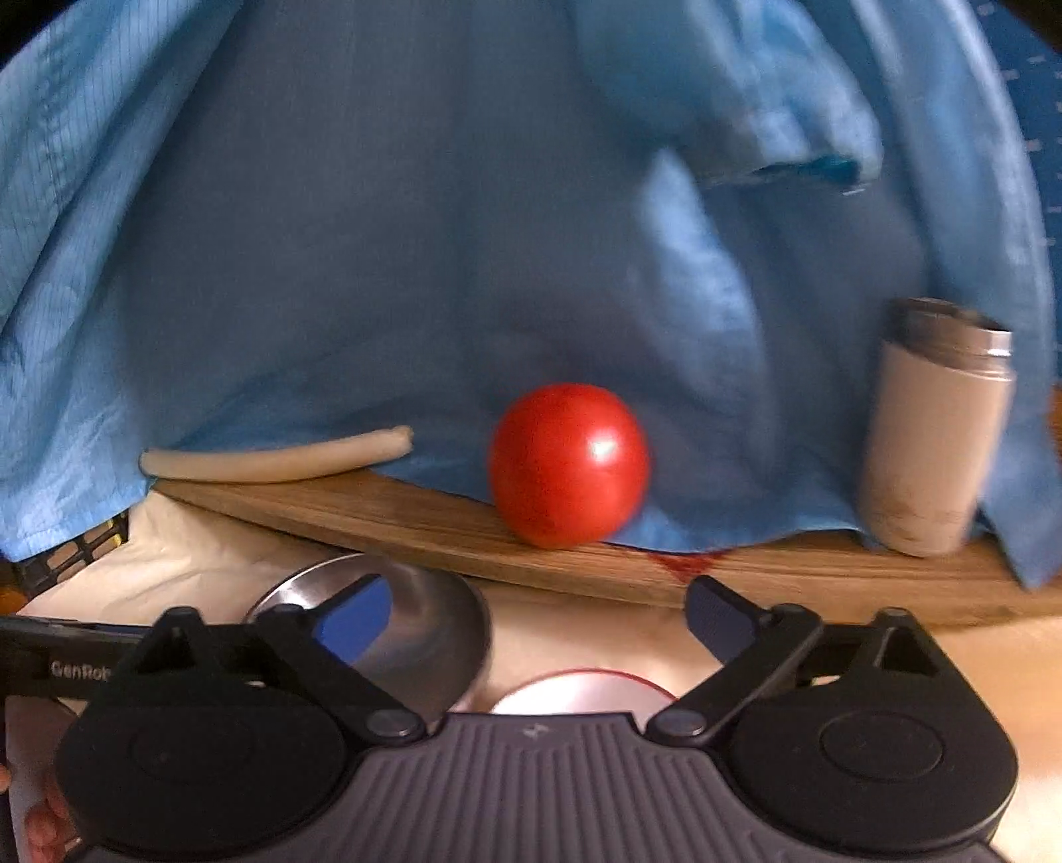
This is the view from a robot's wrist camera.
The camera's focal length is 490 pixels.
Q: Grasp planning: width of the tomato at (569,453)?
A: Looks like 6.9 cm.
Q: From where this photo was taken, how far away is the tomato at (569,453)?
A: 19.1 cm or so.
